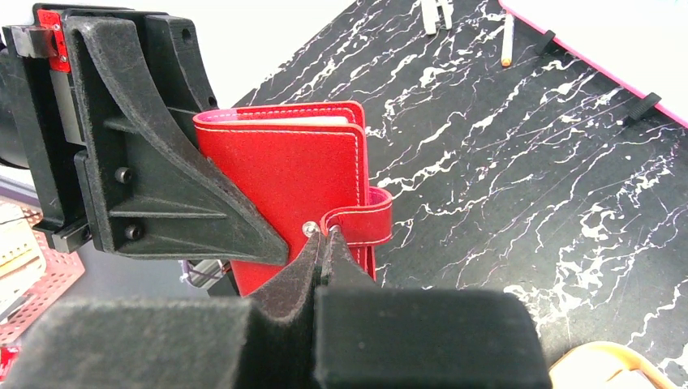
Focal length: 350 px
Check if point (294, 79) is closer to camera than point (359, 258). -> no
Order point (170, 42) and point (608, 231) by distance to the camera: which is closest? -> Comparing point (170, 42) and point (608, 231), the smaller distance from the camera belongs to point (170, 42).
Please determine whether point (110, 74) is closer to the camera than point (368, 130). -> yes
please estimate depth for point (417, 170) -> The camera depth at point (417, 170) is 49.6 cm.
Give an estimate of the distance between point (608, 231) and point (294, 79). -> The estimated distance from point (294, 79) to point (608, 231) is 53.8 cm.
